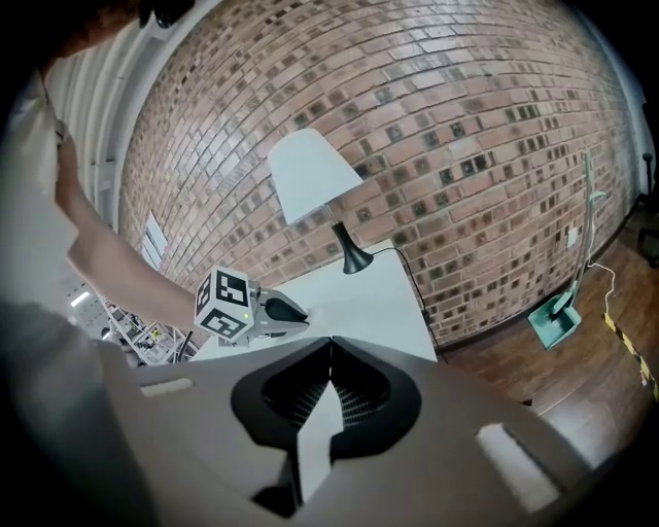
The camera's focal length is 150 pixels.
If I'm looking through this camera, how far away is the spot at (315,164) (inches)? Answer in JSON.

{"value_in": 10.9}

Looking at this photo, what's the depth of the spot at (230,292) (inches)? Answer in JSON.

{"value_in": 7.3}

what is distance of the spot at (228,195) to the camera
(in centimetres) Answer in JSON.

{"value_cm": 53.5}

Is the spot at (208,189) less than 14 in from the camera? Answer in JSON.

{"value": false}

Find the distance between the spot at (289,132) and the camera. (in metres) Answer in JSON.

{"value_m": 0.397}

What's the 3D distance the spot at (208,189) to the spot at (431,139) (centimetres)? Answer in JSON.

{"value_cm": 86.2}

